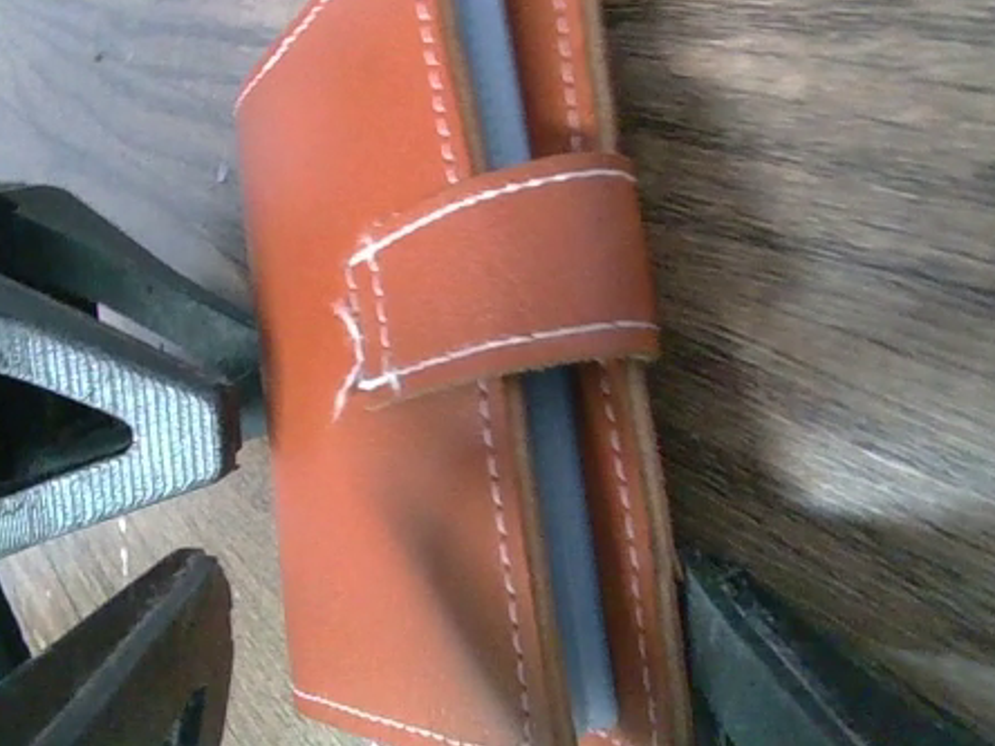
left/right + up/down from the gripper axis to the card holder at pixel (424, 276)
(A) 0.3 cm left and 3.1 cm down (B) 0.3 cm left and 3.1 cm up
B

